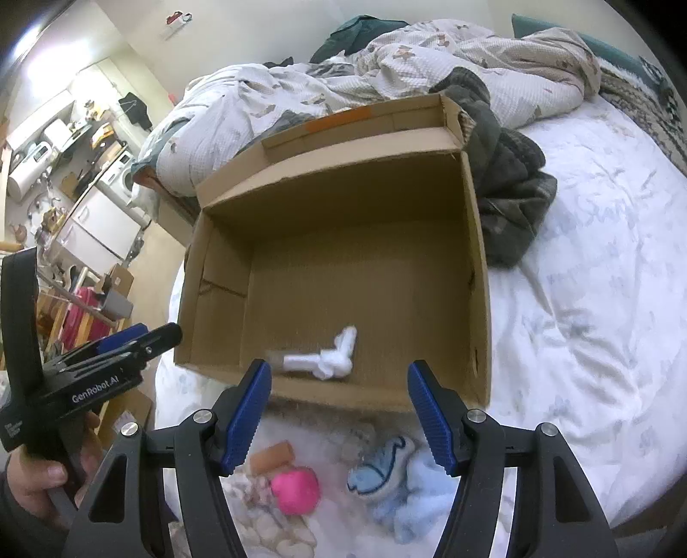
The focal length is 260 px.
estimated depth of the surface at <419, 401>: 10 cm.
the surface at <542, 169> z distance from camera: 28 cm.
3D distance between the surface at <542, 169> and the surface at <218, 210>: 46 cm.
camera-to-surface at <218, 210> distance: 27 cm.
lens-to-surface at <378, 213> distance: 27 cm.
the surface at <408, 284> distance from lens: 26 cm.
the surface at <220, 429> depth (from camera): 7 cm.
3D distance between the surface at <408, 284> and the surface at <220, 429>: 23 cm.
